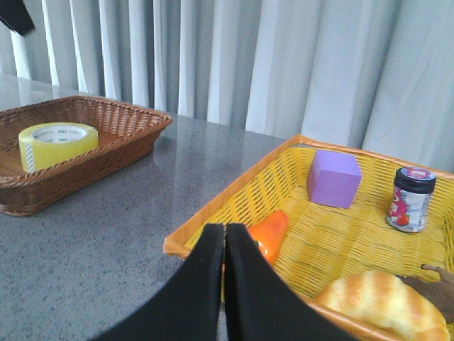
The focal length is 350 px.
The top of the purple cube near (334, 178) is 7.0 cm above the table.
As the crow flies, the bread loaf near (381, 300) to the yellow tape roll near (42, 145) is 48.0 cm.
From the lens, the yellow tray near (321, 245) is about 43.1 cm away.
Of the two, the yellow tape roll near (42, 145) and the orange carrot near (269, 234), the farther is the yellow tape roll.
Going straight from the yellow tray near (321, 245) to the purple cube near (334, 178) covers 10.6 cm.
